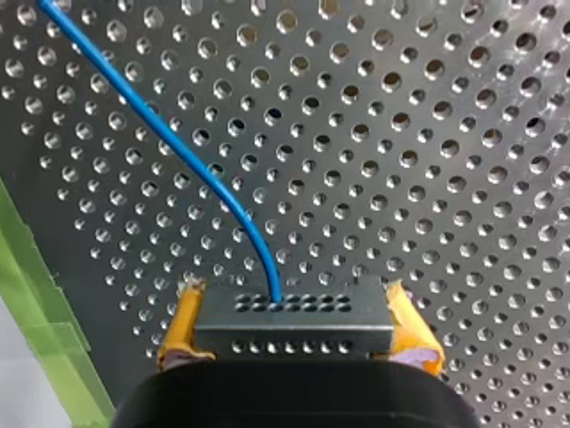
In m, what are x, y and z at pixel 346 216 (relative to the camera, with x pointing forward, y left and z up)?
(0.296, -0.034, -0.002)

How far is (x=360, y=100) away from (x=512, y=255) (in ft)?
0.396

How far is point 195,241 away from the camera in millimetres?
312

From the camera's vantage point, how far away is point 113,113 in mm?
281

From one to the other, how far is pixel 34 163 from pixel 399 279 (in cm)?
21.6

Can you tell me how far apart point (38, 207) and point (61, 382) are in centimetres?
14.0

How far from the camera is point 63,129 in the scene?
0.947 ft

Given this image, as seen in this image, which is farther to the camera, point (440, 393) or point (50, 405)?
point (50, 405)

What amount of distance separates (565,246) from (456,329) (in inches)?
3.00

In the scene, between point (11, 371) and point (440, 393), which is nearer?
point (440, 393)

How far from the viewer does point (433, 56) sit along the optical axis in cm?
25.2

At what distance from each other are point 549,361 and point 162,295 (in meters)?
0.239

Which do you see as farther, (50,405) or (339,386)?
(50,405)

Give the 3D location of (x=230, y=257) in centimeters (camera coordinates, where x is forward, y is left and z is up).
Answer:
(31.5, 3.2, -2.6)

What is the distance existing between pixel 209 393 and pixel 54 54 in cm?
24.1

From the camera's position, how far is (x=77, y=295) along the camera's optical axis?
340mm

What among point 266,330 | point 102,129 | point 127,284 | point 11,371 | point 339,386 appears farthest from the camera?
point 11,371

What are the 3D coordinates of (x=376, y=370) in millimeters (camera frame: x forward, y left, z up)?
(85, -15, -25)

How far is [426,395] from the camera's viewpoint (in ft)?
0.266

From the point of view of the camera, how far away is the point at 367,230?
297 millimetres

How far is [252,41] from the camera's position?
258 mm

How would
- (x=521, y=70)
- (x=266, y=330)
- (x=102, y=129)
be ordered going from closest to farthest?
(x=266, y=330)
(x=521, y=70)
(x=102, y=129)

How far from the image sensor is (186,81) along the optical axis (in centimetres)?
26.9
